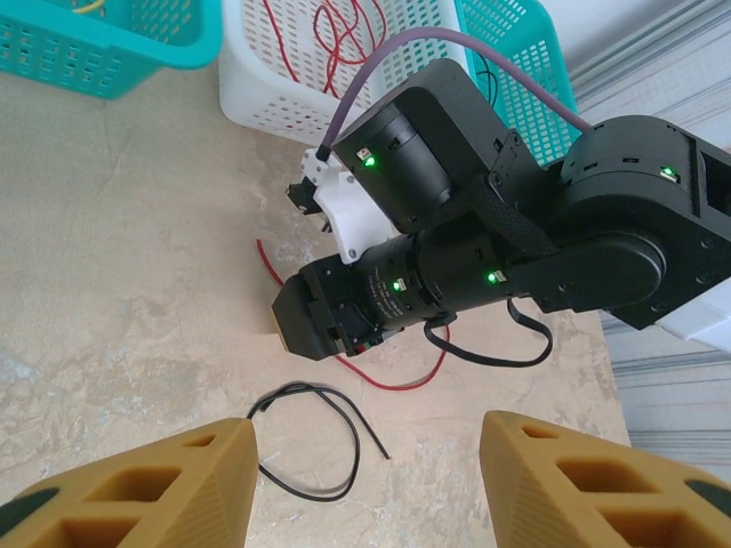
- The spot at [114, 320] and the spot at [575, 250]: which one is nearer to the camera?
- the spot at [575, 250]
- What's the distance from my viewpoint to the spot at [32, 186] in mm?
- roughly 280 millimetres
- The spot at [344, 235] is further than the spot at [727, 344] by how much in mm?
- roughly 99 millimetres
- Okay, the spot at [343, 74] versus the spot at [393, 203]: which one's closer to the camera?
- the spot at [393, 203]
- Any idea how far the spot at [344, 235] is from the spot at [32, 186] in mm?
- roughly 201 millimetres
